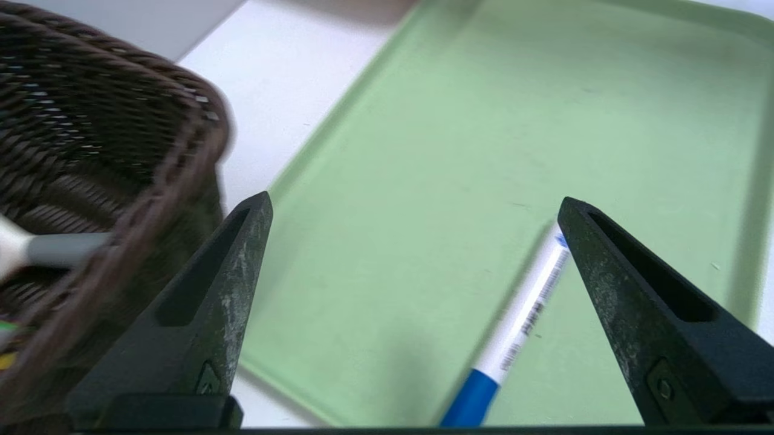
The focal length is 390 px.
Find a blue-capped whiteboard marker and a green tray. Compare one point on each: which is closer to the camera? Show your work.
Blue-capped whiteboard marker: pixel (466, 412), depth: about 17.7 cm
Green tray: pixel (528, 101), depth: about 28.2 cm
Compare the depths: 17.7 < 28.2
Closer to the camera: blue-capped whiteboard marker
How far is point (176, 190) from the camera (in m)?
0.151
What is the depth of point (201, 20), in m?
0.340
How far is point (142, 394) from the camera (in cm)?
6.1
